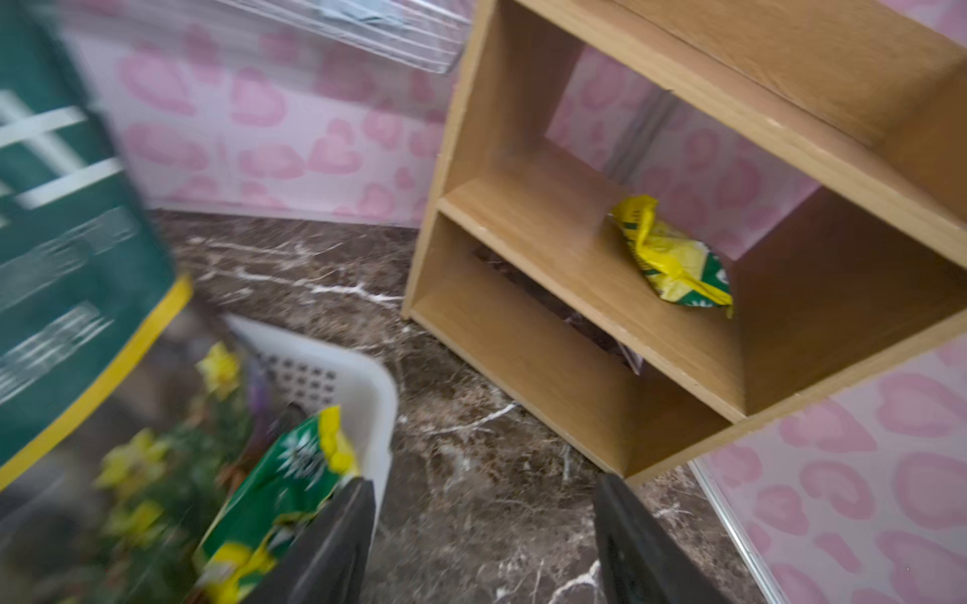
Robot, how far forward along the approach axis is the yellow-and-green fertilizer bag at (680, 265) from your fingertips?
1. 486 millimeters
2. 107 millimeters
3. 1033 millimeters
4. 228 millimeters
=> 4.
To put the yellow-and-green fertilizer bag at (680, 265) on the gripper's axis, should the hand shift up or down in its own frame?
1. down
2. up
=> 1.
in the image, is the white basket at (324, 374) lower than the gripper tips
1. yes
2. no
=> 2.
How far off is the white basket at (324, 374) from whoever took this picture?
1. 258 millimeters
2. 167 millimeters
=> 1.
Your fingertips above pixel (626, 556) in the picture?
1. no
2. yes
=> 2.
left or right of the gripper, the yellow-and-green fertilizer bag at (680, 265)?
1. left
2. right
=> 2.
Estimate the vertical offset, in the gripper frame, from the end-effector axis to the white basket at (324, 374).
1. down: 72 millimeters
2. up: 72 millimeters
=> 1.
